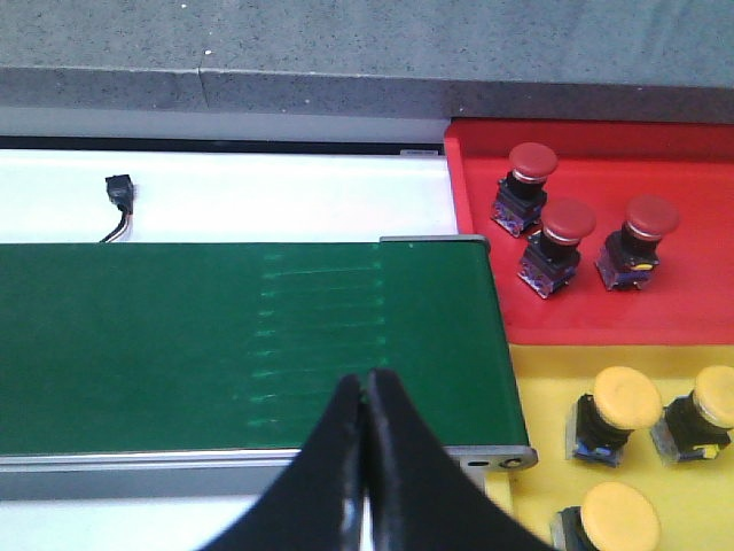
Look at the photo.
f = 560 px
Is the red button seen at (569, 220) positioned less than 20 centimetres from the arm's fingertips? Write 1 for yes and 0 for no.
0
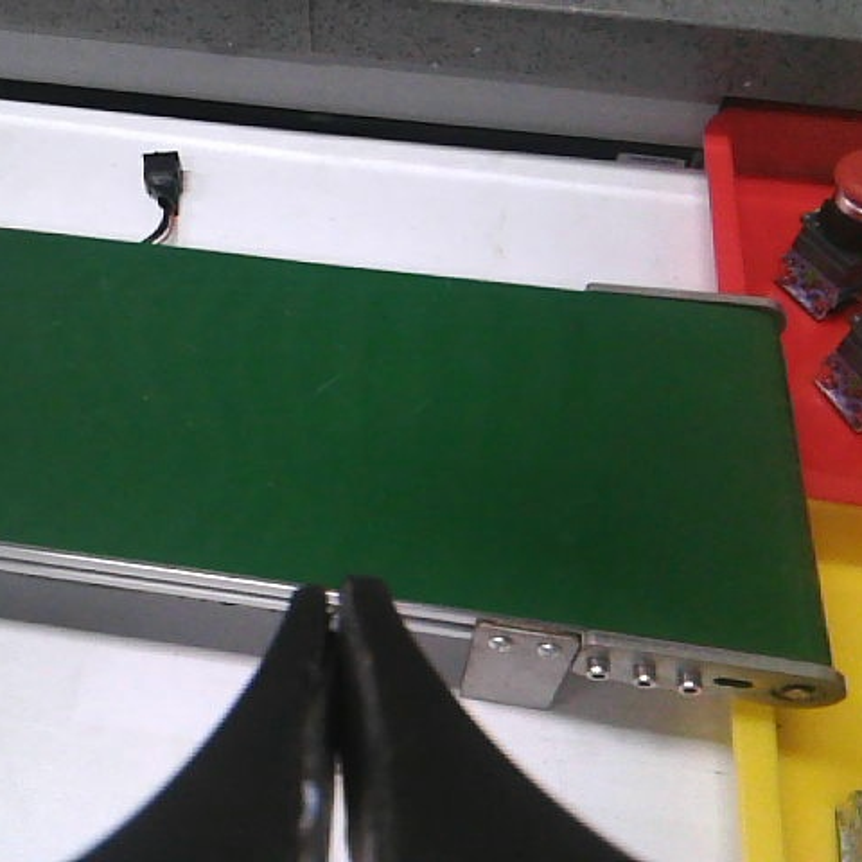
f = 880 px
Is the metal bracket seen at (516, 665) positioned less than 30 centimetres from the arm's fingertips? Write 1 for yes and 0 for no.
1
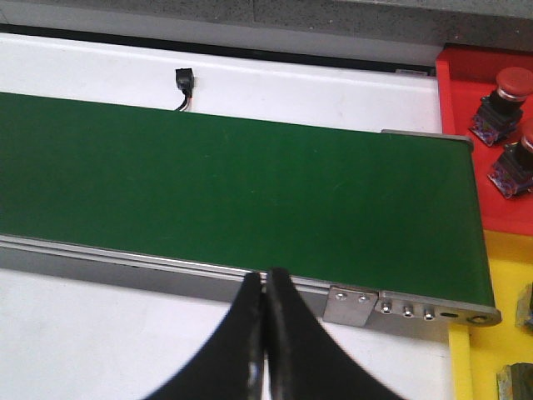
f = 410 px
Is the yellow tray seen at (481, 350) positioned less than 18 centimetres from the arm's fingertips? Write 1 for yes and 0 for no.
0
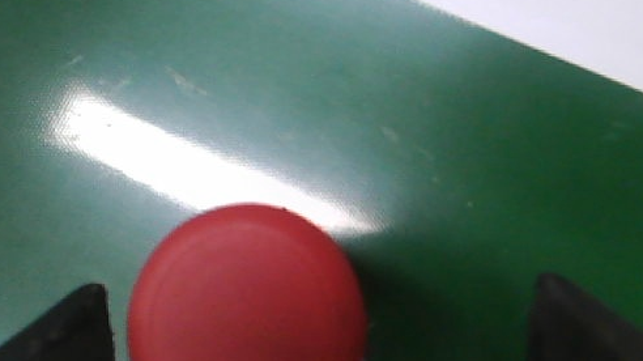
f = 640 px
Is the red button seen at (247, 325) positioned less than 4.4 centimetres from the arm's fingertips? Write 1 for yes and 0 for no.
1
